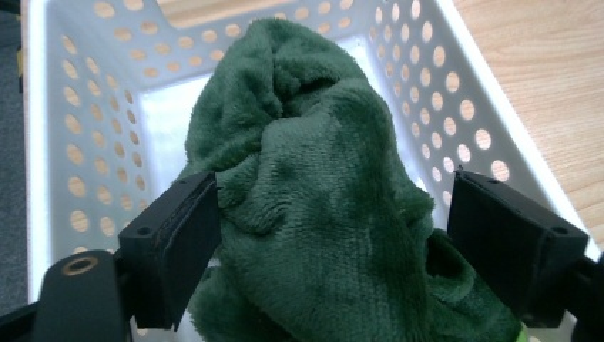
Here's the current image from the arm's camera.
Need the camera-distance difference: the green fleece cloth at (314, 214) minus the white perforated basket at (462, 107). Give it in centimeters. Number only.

-4.7

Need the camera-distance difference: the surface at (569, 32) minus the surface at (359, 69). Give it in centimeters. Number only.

6.8

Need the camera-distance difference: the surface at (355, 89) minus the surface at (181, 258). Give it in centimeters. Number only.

3.5

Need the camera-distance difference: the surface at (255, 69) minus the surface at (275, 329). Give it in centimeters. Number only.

2.5

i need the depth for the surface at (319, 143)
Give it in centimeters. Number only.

9.3

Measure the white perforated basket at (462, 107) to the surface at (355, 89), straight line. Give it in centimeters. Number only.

5.6

